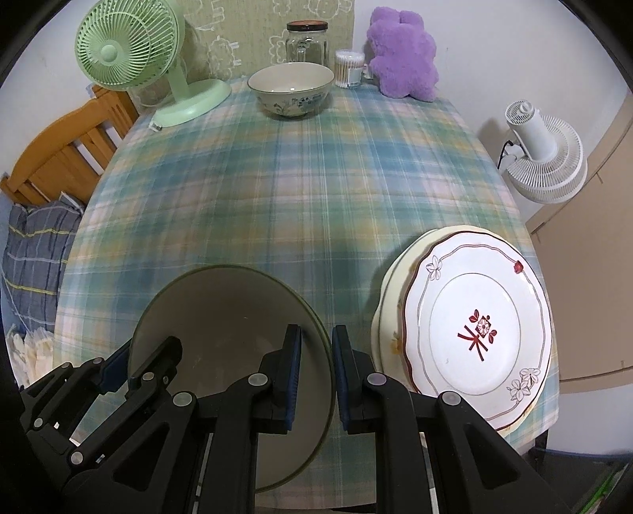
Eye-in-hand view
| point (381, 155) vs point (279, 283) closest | point (279, 283) |
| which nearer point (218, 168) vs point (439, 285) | point (439, 285) |
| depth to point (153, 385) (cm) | 8.7 |
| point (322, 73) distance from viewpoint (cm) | 28.7 |
